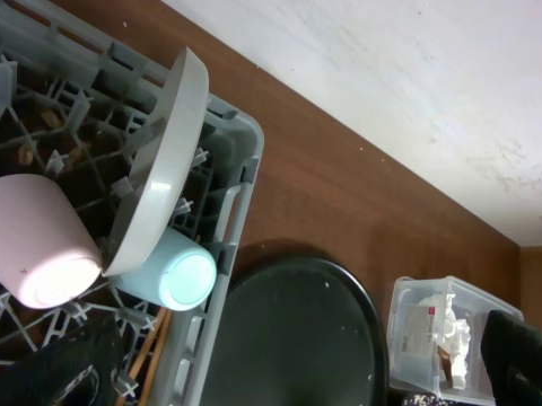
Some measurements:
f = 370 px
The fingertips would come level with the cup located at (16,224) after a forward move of 14.8 cm.
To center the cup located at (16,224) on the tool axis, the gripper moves 19.9 cm to the left and 5.2 cm down.
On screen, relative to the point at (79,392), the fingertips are higher.
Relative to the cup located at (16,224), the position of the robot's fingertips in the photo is lower.
